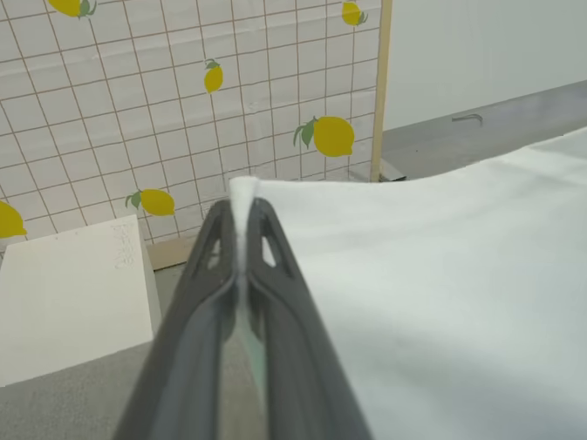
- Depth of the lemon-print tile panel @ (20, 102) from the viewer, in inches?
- 20.7 inches
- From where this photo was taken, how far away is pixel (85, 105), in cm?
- 56.6 centimeters
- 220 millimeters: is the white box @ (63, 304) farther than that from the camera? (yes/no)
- Yes
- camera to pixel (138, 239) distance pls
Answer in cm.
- 65.4 centimeters
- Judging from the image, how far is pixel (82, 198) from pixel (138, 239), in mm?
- 115 millimeters
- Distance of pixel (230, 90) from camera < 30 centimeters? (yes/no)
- No
